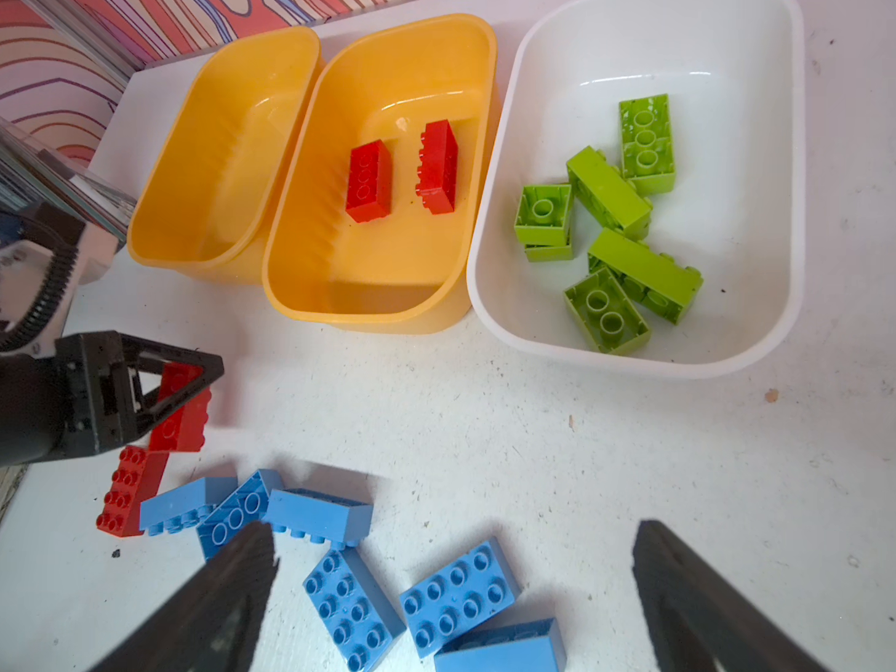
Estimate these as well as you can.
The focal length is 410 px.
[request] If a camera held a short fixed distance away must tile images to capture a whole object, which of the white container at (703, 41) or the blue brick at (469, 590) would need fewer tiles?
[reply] The blue brick.
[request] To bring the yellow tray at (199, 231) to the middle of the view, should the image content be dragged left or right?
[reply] Right.
